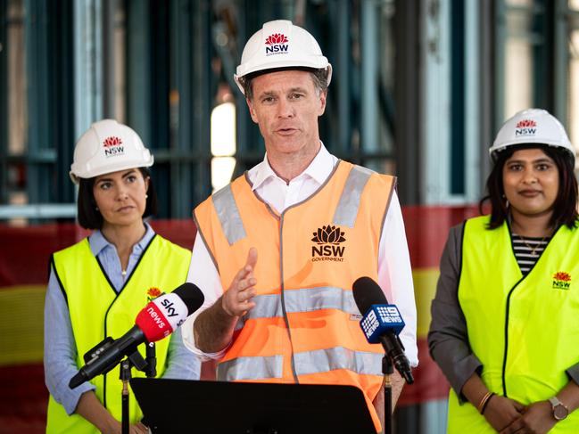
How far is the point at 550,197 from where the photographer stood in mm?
6009

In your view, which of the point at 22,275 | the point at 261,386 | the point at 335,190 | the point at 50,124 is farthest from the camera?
the point at 50,124

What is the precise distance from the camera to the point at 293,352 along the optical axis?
4.46 meters

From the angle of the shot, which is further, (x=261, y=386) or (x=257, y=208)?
(x=257, y=208)

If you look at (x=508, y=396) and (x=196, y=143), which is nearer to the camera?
(x=508, y=396)

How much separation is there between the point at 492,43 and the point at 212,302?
7.32 meters

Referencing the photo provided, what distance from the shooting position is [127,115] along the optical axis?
16.2 metres

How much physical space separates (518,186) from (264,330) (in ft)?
6.12

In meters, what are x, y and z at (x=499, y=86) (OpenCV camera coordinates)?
(1.61, -1.00, 12.02)

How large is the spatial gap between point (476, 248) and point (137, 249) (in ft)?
4.41

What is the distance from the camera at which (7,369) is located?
7.30m

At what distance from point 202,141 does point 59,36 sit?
5.37 metres

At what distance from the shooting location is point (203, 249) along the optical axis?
4.70 meters

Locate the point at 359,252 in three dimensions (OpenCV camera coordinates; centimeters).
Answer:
(20, 10, 449)

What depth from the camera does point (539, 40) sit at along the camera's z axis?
701 inches

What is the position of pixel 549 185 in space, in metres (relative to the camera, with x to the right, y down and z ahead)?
(0.99, -0.12, 6.01)

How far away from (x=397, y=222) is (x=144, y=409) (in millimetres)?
1171

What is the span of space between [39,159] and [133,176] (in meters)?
8.43

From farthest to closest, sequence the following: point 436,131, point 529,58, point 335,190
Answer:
point 529,58 → point 436,131 → point 335,190

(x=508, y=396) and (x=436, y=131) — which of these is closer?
(x=508, y=396)

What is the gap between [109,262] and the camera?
5.88 m

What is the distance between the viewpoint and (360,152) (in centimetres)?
1506

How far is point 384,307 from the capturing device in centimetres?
352
